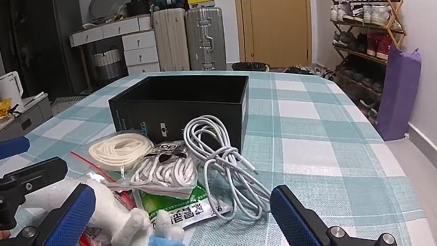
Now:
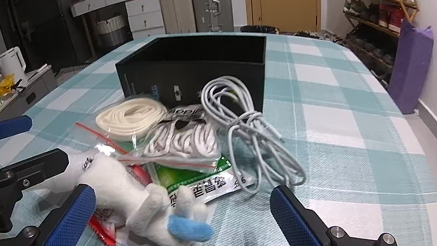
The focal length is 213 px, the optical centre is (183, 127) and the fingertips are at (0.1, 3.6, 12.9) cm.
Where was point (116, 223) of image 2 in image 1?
[103, 242]
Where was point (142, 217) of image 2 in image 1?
[125, 234]
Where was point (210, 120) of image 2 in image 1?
[190, 155]
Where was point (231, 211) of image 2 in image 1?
[207, 235]
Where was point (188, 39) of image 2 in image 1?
[177, 78]
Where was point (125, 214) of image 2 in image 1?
[111, 233]
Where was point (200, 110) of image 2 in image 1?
[182, 145]
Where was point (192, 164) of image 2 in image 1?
[171, 191]
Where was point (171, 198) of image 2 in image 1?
[153, 222]
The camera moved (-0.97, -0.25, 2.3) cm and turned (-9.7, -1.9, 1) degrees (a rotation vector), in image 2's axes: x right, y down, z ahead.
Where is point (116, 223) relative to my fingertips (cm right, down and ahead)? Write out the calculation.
Match in image 1: (103, 242)
Lens distortion: too large to triangulate
Depth by eye ≈ 14.7 cm
Right of the camera ≈ -5.2 cm
Down from the camera ≈ 7.4 cm
Offset = (right, down, depth) - fingertips = (-5.2, 7.4, 14.7) - (0.1, 3.6, 12.9) = (-5.3, 3.8, 1.8) cm
If I closed now, would that point be between the fingertips? no
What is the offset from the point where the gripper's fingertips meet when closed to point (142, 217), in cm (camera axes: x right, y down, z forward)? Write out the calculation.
Match in image 1: (125, 234)
Lens distortion: too large to triangulate
Depth by eye ≈ 11.8 cm
Right of the camera ≈ -2.5 cm
Down from the camera ≈ 5.4 cm
Offset = (right, down, depth) - fingertips = (-2.5, 5.4, 11.8) - (0.1, 3.6, 12.9) = (-2.6, 1.8, -1.1) cm
If I closed now, would that point be between the fingertips? maybe
